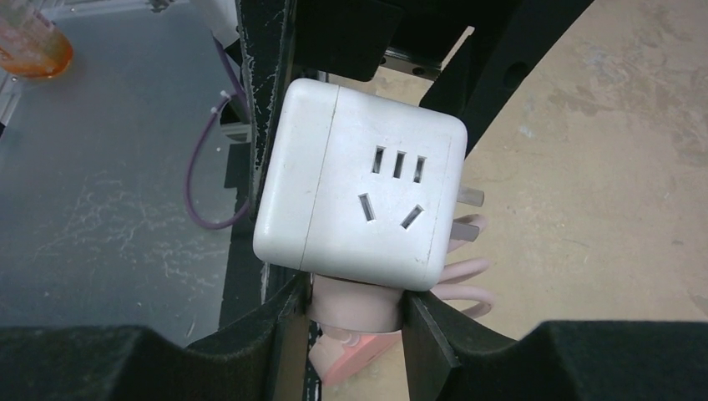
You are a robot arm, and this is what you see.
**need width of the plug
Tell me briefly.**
About 5.6 centimeters.

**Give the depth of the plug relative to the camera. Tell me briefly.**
10.5 centimeters from the camera.

